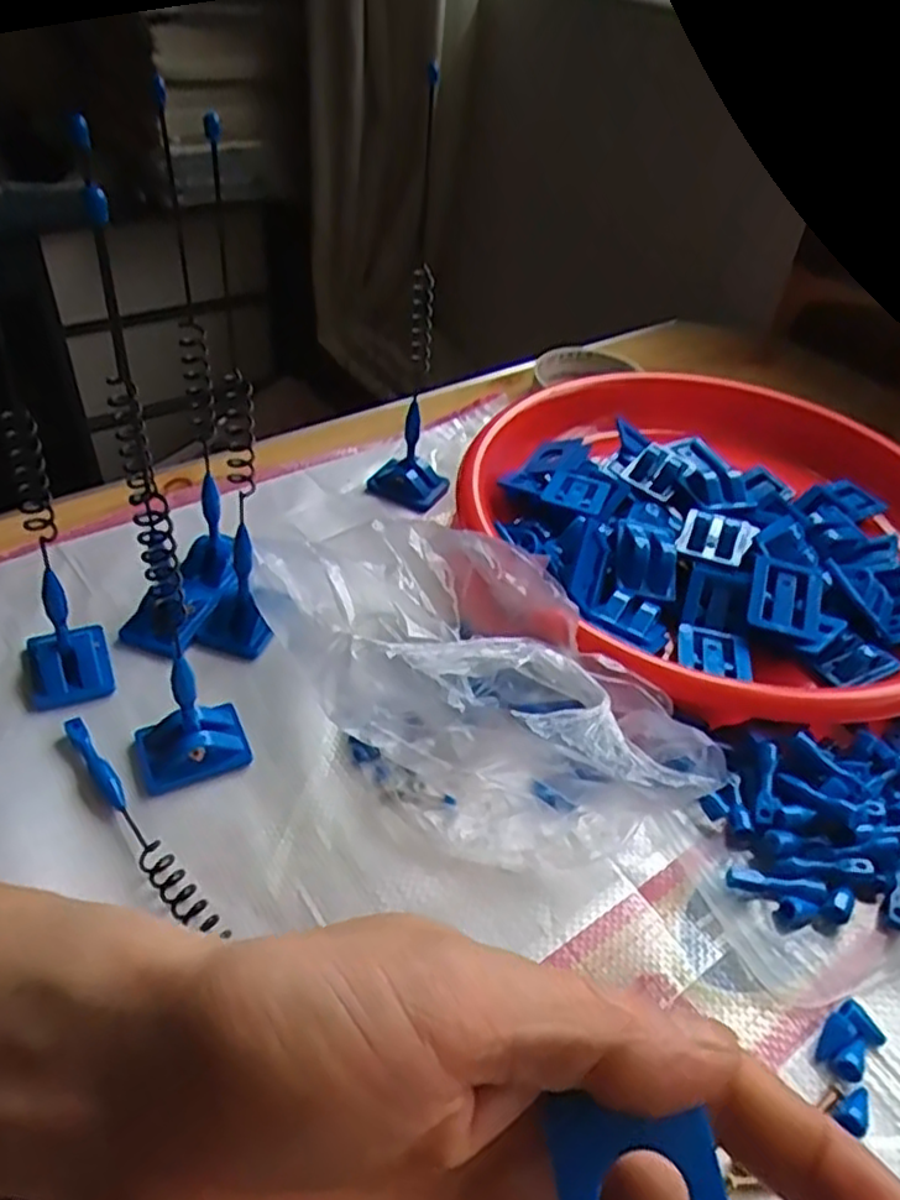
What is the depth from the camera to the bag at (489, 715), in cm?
35.2
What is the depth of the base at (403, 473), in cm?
43.2
